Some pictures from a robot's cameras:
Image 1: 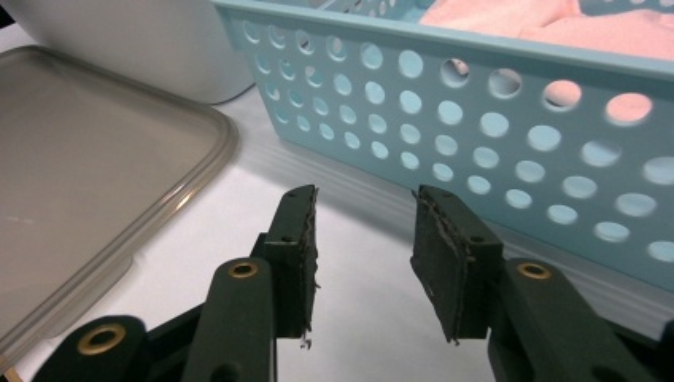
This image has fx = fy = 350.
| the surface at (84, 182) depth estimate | 20 cm |
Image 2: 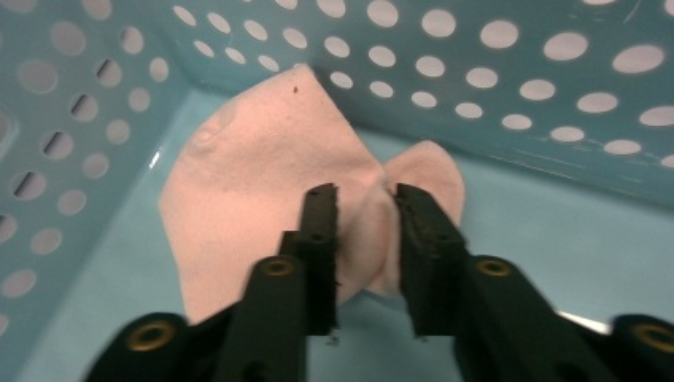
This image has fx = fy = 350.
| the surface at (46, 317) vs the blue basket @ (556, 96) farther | the surface at (46, 317) |
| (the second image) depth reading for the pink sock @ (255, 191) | 11 cm |
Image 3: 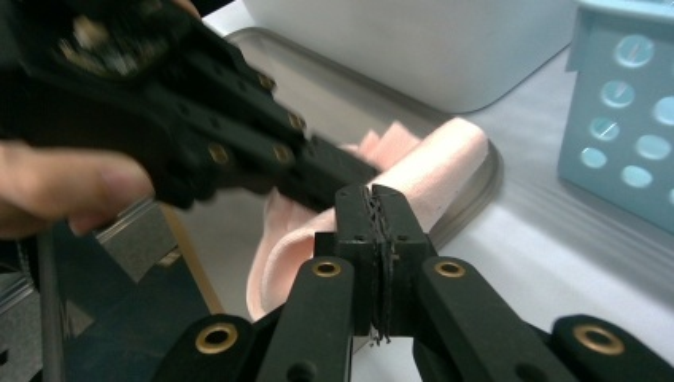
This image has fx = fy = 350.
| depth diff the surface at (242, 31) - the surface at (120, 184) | 25 cm |
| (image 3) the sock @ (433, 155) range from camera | 10 cm |
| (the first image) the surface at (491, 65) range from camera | 10 cm |
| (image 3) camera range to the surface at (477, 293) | 6 cm |
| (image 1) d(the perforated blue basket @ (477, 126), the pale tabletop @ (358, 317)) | 8 cm |
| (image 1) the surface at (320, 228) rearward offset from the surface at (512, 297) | 10 cm |
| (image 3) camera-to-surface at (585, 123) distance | 13 cm |
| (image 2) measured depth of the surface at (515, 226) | 12 cm |
